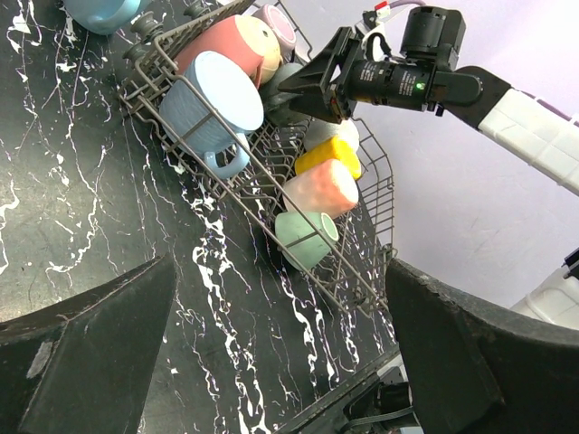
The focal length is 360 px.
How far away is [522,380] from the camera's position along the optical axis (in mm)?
63

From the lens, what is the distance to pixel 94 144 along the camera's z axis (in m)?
0.35

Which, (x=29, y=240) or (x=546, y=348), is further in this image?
(x=29, y=240)

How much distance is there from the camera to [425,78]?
43.9 cm

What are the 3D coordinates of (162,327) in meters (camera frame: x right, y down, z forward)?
(-0.046, 0.041, 0.134)

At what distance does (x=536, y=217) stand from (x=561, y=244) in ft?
0.21

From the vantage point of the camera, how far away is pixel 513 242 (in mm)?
691

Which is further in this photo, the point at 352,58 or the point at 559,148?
the point at 352,58

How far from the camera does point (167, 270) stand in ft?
0.46

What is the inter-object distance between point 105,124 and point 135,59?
0.10 m

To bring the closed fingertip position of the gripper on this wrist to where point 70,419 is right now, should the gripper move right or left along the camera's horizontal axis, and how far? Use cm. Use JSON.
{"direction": "left", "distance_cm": 4.6}

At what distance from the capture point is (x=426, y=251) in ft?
2.59

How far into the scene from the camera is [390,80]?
18.24 inches

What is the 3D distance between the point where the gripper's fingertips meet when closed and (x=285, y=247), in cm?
31.9

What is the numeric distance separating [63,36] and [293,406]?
484mm

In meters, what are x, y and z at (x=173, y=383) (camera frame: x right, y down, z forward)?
(-0.099, 0.148, 0.317)

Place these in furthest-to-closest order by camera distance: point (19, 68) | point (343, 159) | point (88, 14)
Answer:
point (343, 159) > point (88, 14) > point (19, 68)

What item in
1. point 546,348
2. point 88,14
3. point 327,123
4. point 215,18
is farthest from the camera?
point 327,123

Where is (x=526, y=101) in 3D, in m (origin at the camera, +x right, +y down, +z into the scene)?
(0.275, -0.133, 0.394)

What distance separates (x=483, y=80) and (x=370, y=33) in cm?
18.2

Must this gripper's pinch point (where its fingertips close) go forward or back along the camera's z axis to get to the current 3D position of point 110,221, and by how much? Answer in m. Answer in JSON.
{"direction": "forward", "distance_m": 0.182}

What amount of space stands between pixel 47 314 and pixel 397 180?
0.83 metres

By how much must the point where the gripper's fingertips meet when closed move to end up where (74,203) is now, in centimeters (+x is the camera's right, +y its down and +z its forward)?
(-18.2, -3.3, 16.1)

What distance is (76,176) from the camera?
1.056 feet

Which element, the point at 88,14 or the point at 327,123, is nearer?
the point at 88,14

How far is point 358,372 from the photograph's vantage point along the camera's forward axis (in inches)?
21.64

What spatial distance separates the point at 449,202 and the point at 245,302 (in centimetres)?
54.8
